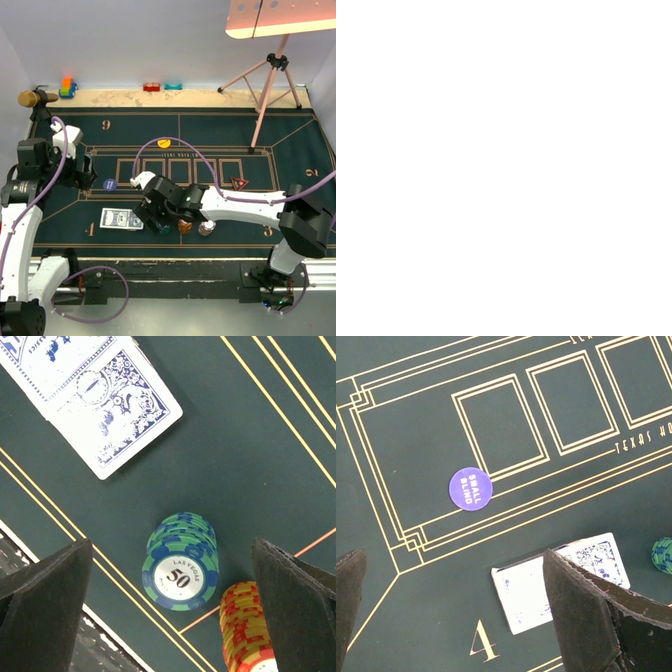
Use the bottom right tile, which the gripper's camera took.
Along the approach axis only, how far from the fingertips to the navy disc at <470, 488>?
15.2 centimeters
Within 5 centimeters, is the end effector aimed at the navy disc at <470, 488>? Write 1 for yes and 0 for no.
0
